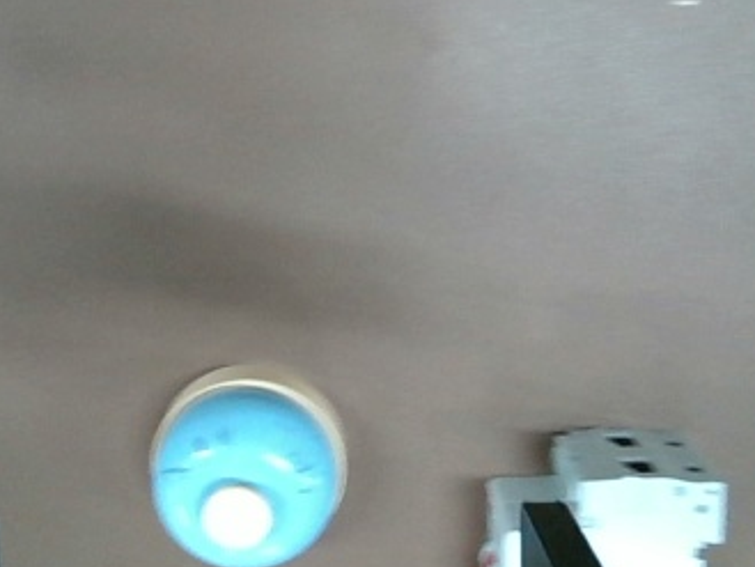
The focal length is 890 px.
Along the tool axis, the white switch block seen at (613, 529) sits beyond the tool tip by four inches.
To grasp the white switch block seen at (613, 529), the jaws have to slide right.
